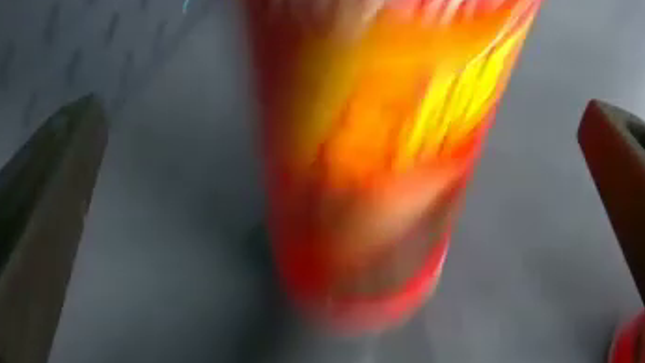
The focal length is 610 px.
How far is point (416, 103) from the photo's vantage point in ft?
0.397

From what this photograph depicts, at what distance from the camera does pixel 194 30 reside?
314mm

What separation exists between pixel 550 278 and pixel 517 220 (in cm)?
2.6

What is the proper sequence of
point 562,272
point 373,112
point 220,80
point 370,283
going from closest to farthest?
point 373,112
point 370,283
point 562,272
point 220,80

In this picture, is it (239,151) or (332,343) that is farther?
(239,151)

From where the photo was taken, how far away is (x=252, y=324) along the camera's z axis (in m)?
0.228

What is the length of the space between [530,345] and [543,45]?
0.150 meters

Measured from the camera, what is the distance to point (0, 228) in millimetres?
87

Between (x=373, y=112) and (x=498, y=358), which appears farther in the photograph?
(x=498, y=358)

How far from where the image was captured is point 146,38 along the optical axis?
289 millimetres

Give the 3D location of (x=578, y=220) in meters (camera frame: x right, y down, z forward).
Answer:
(0.099, 0.015, 0.240)

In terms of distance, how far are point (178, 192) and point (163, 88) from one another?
62mm

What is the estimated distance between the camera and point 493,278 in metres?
0.231

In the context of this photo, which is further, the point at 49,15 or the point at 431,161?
the point at 49,15

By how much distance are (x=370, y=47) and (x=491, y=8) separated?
0.072ft

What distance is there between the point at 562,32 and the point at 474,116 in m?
0.195

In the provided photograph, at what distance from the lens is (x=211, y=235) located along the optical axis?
24.8 cm

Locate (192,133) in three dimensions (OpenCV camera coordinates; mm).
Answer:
(-60, -22, 276)

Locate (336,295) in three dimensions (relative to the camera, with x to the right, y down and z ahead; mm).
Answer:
(4, 36, 196)

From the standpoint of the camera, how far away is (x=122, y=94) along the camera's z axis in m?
0.290

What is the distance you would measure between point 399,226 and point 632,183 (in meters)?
0.065

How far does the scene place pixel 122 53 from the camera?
0.279 metres

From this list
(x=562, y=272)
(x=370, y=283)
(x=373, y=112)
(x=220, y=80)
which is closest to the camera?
(x=373, y=112)
